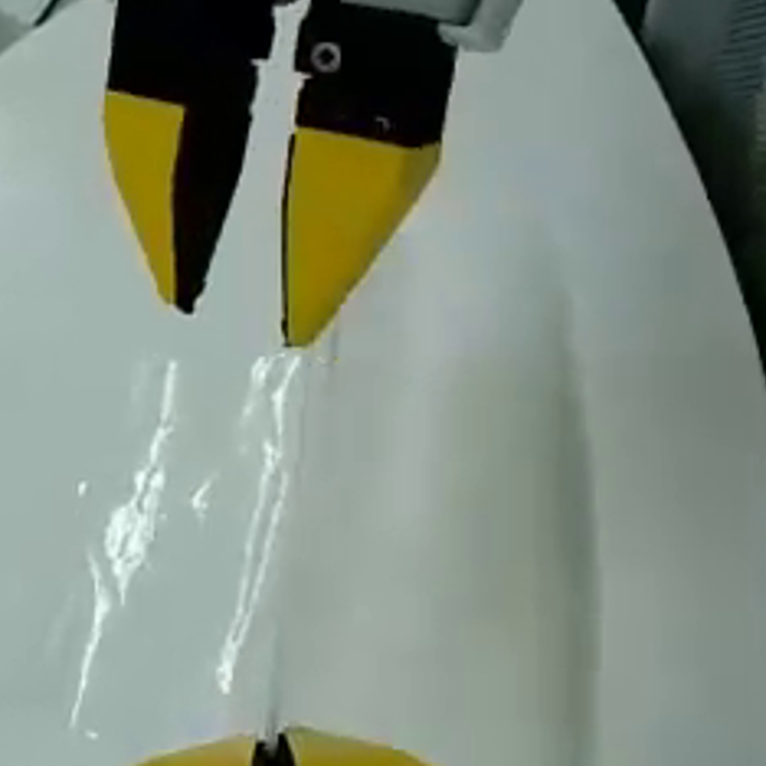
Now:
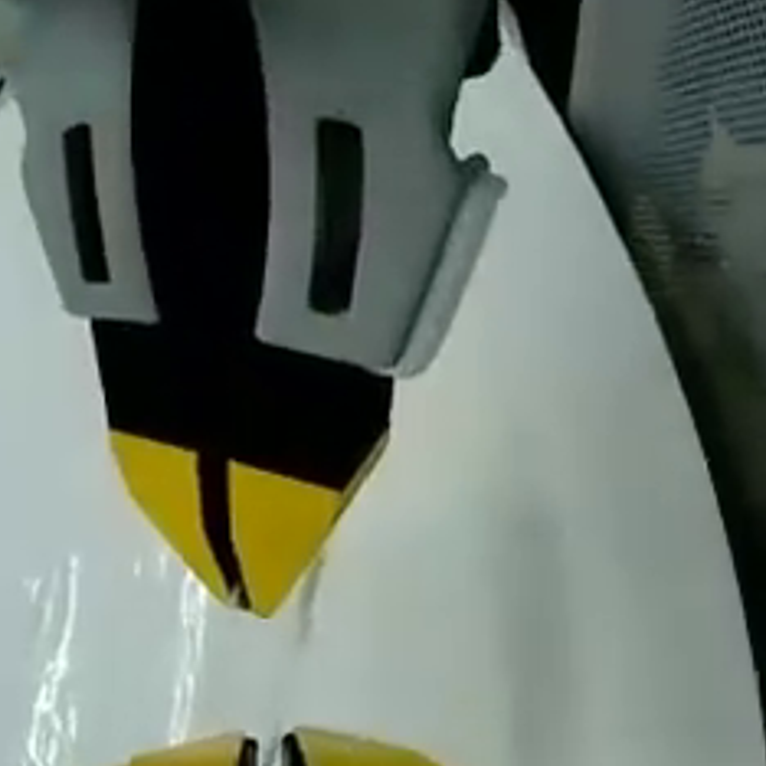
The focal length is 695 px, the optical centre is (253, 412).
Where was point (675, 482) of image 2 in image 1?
[726, 356]
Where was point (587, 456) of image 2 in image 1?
[646, 325]
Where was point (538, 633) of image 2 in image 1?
[595, 477]
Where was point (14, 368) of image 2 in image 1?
[86, 229]
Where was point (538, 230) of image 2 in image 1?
[610, 133]
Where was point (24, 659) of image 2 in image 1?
[79, 494]
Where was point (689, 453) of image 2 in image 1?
[738, 332]
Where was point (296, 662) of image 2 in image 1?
[360, 494]
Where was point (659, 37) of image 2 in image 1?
out of view
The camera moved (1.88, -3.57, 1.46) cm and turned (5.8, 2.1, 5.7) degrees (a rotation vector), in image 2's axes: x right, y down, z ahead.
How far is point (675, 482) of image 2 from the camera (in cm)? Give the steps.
In image 1: (726, 356)
Lens distortion: too large to triangulate
Depth ≈ 18.3 cm
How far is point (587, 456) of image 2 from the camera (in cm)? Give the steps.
In image 1: (646, 325)
Lens distortion: too large to triangulate
Depth ≈ 20.4 cm
